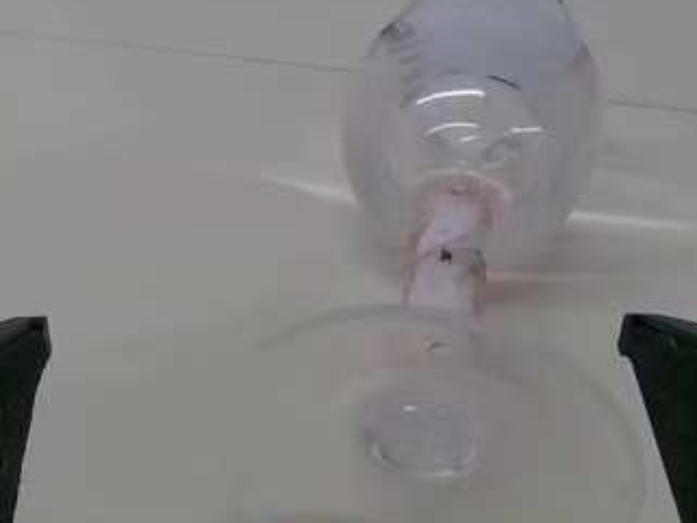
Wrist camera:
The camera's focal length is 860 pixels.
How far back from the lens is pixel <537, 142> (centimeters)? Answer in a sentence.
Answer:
Pixel <537, 142> lies at roughly 22.2 centimeters from the camera.
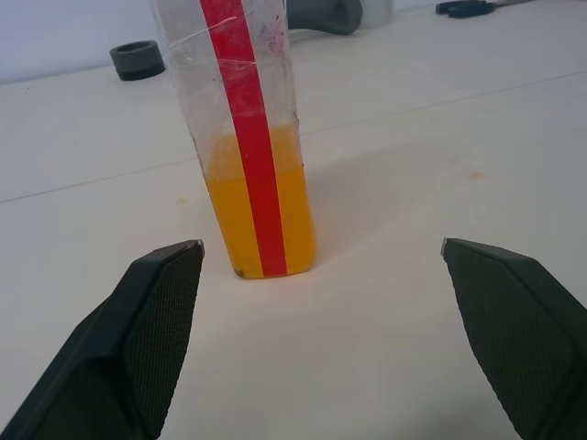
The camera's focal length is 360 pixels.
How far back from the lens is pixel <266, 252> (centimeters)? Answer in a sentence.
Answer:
Pixel <266, 252> lies at roughly 17.7 centimeters from the camera.
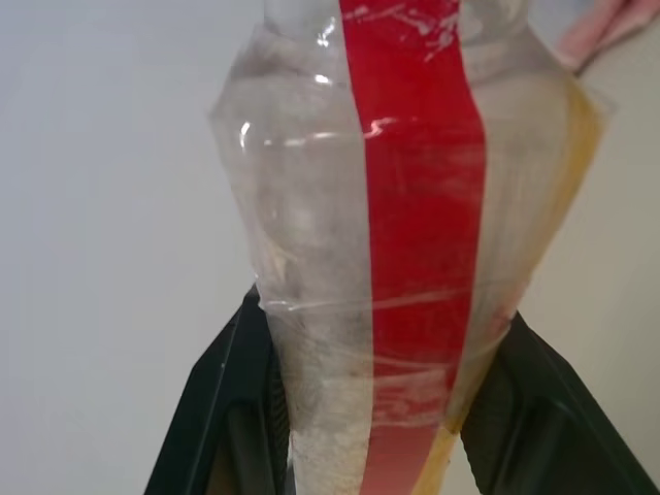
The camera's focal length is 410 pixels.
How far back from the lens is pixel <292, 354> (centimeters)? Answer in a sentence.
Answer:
Pixel <292, 354> lies at roughly 6.6 centimeters from the camera.
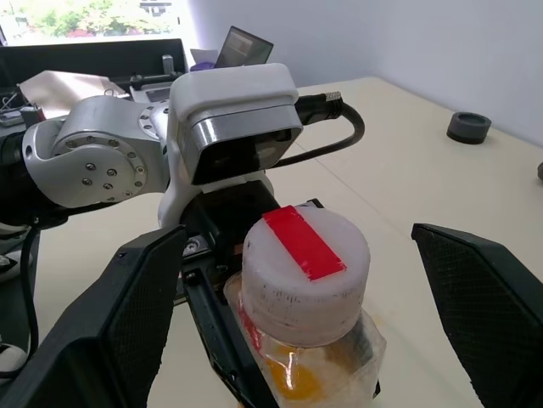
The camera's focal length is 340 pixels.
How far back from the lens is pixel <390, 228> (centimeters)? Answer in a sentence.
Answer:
Pixel <390, 228> lies at roughly 40.4 centimeters from the camera.
